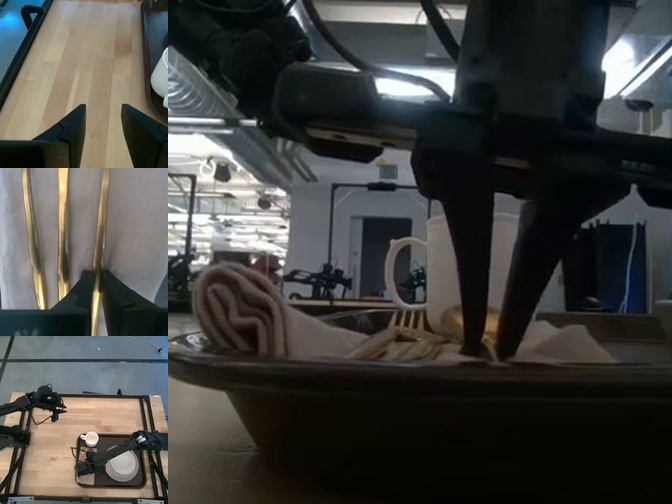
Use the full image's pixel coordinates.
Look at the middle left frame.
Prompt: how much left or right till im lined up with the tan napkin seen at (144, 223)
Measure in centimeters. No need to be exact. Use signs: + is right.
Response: 3

